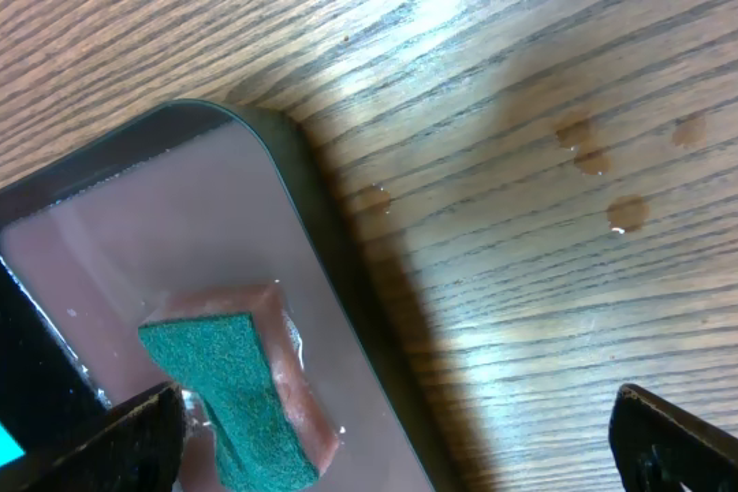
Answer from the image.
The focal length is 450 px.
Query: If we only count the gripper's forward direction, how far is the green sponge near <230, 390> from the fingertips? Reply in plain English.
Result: The fingertips would draw level with the green sponge near <230, 390> after a forward move of 0.067 meters.
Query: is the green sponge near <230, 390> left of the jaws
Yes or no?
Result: Yes.
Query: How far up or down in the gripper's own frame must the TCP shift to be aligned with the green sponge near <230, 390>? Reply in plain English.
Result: The up/down move of the end effector in its own frame that lines it up with the green sponge near <230, 390> is 0.058 meters down.
